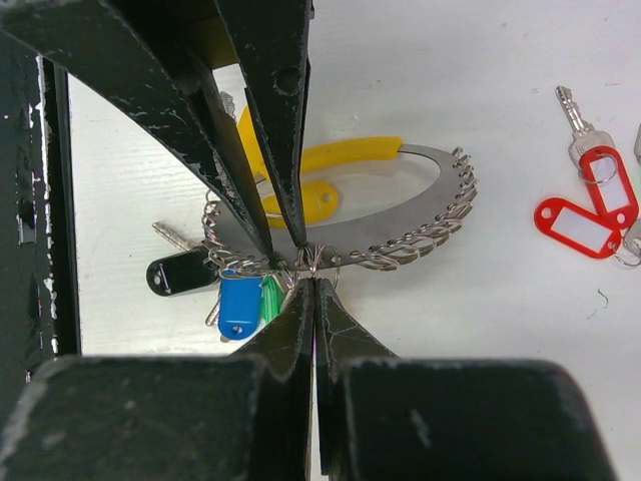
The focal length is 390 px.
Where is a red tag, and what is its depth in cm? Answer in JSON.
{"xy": [564, 220], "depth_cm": 21.8}
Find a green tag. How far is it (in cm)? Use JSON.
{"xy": [272, 293], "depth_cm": 21.4}
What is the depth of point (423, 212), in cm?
17.2
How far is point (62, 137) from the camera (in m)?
0.237
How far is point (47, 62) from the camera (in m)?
0.240
